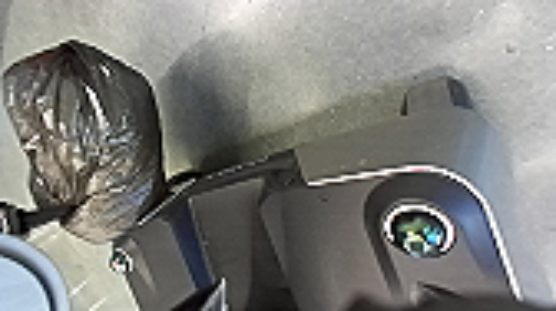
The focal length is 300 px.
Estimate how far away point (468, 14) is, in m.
0.41
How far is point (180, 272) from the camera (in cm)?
50.1
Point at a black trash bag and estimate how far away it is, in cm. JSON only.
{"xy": [81, 100], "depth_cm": 44.9}
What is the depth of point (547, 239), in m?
0.47
